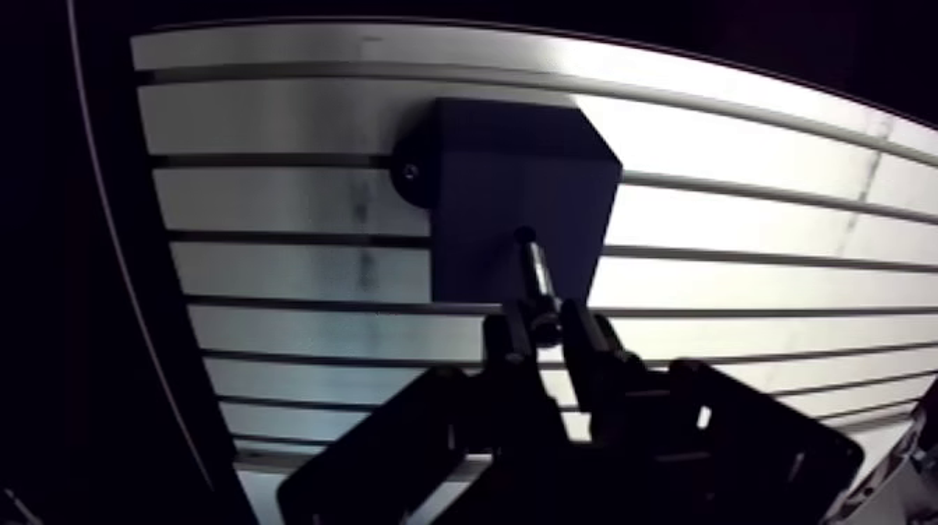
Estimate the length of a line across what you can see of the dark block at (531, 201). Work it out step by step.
Actual size: about 7.4 cm
Endpoints: (433, 201), (612, 201)
Size in the image = 612 - 433 = 179 px
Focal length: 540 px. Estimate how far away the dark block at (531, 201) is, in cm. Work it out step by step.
Depth = focal length * actual size / size in the image = 540 * 7.4 / 179 = 22.3 cm
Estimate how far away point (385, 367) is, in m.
0.368
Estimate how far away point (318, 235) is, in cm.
30.7
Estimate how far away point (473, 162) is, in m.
0.204
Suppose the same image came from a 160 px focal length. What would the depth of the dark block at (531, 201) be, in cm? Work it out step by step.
Depth = focal length * actual size / size in the image = 160 * 7.4 / 179 = 6.6 cm
